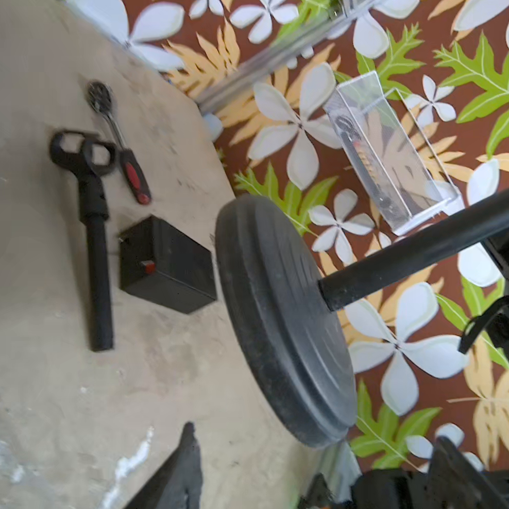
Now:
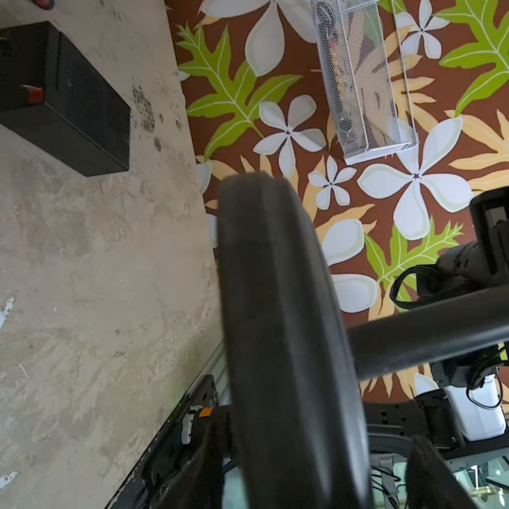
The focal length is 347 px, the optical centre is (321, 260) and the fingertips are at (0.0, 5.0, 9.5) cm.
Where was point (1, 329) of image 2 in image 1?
[147, 455]
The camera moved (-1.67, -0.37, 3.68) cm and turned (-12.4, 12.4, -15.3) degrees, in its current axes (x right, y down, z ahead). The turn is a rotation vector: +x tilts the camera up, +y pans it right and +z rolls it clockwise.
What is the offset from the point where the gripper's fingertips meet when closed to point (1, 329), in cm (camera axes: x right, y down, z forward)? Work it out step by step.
Same point in image 1: (147, 455)
Lens distortion: small, but non-square pixels can throw off triangulation
Depth by eye ≈ 24.3 cm
Right of the camera ≈ -22.5 cm
Down from the camera ≈ 4.6 cm
From the fingertips = (right, down, depth) − fingertips = (-22.5, 4.6, 24.3) − (0.0, 5.0, 9.5) = (-22.5, -0.4, 14.8) cm
Between the fingers? no
